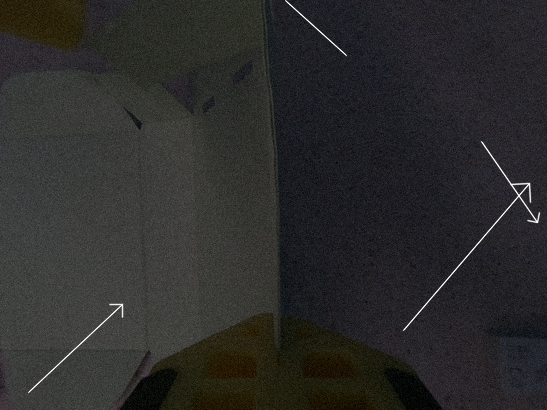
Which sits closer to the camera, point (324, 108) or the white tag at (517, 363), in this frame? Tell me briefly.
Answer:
The white tag at (517, 363) is the nearer one.
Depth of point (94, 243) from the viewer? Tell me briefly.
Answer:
About 8.0 inches.
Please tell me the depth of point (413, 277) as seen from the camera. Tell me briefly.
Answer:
Looks like 8.5 inches.
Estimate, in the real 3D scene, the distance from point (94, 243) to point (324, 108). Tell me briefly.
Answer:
roughly 7.0 inches
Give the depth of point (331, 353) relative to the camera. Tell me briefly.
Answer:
It's 2.8 inches away.
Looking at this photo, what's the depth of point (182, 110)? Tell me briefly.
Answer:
Close to 7.8 inches.
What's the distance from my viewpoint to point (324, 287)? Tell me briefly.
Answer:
Maybe 8.5 inches.
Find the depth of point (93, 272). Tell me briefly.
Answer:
About 8.0 inches from the camera.
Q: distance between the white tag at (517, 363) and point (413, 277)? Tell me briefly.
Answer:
That's roughly 2.8 inches.
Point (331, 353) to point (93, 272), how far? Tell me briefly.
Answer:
~7.1 inches
